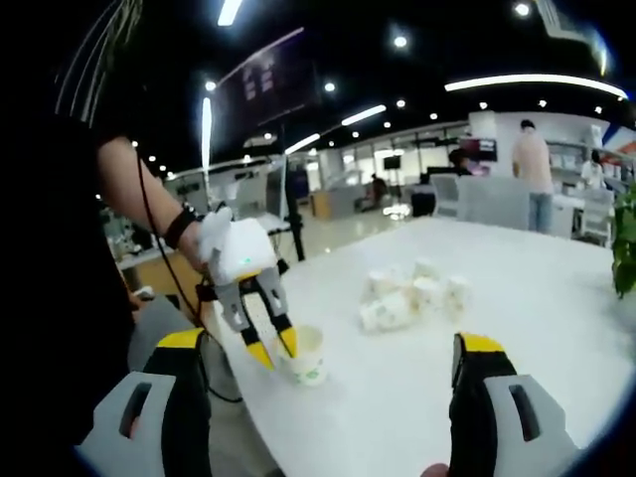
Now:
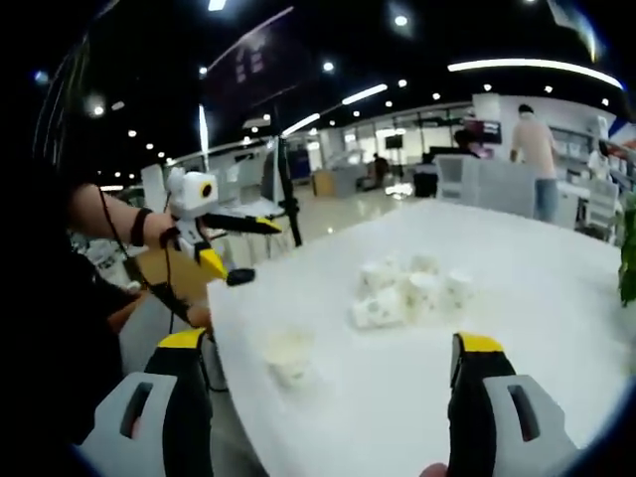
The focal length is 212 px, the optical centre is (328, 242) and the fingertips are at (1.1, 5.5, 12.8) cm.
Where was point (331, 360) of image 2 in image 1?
[341, 360]
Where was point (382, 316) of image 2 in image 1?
[388, 319]
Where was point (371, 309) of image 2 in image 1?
[378, 313]
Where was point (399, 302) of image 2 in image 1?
[405, 306]
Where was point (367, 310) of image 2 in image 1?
[375, 314]
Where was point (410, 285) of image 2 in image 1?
[414, 290]
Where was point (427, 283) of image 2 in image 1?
[430, 288]
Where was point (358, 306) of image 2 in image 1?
[365, 311]
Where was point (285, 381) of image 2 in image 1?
[299, 380]
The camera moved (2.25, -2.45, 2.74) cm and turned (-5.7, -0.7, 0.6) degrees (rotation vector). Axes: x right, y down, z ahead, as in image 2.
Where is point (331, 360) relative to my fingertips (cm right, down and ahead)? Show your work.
Match in image 1: (341, 360)
Lens distortion: large, but it has little effect on this depth
With the camera's turn undone = (341, 360) rotated by (5.7, 0.7, -0.6) degrees = (344, 334)
Shift in y = 334 - 360 = -26 px
Pixels from centre = 334 - 242 = 92 px
Depth = (focal length · move down - pixels from centre · move ahead) / shift = (212 · (-2.45) - 92 · 2.74) / (-26) = (-519.4 - 252.08) / (-26) = -771.48 / (-26) = 29.7 cm
Right of the camera ≈ 0.5 cm
Down from the camera ≈ 18.6 cm
Offset = (right, down, depth) - fingertips = (0.5, 18.6, 29.7) - (1.1, 5.5, 12.8) = (-0.6, 13.1, 16.9) cm
If I closed now, would that point be between the fingertips? no
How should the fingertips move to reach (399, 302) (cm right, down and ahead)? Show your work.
Match in image 1: (405, 306)
Lens distortion: small
With the camera's turn undone = (405, 306) rotated by (5.7, 0.7, -0.6) degrees = (407, 283)
Shift in y = 283 - 302 = -19 px
Pixels from centre = 283 - 242 = 41 px
Depth = (focal length · move down - pixels from centre · move ahead) / shift = (212 · (-2.45) - 41 · 2.74) / (-19) = (-519.4 - 112.34) / (-19) = -631.74 / (-19) = 33.2 cm
Right of the camera ≈ 12.1 cm
Down from the camera ≈ 10.1 cm
Offset = (right, down, depth) - fingertips = (12.1, 10.1, 33.2) - (1.1, 5.5, 12.8) = (11.0, 4.6, 20.4) cm
If I closed now, would that point be between the fingertips? no
